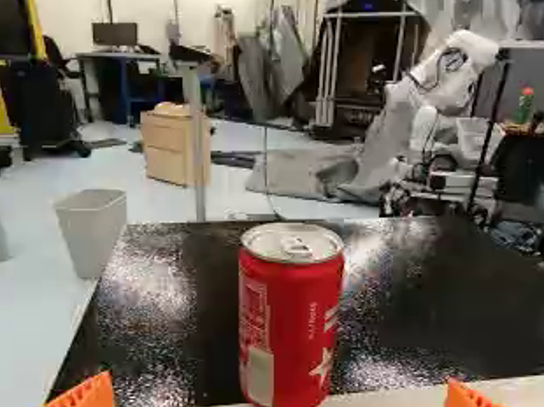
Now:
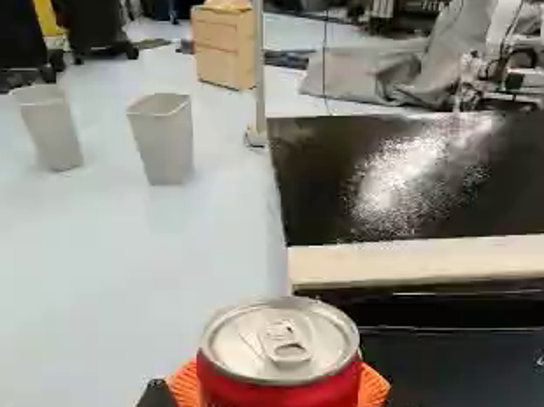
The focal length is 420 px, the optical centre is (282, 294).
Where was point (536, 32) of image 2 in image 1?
[454, 140]
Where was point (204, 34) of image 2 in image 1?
[153, 136]
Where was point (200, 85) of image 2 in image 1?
[149, 181]
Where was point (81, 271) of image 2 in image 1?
out of view
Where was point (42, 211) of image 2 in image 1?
out of view
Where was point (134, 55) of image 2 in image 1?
[86, 153]
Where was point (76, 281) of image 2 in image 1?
out of view
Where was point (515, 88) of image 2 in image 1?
[439, 188]
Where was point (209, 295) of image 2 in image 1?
hidden
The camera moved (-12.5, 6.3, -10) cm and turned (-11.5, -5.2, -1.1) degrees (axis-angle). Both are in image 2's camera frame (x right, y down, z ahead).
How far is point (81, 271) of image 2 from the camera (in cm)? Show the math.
In image 1: out of view, so can't triangulate
Estimated depth ≈ 162.0 cm
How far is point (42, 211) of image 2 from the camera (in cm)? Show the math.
In image 1: out of view, so can't triangulate
Estimated depth ≈ 196.3 cm
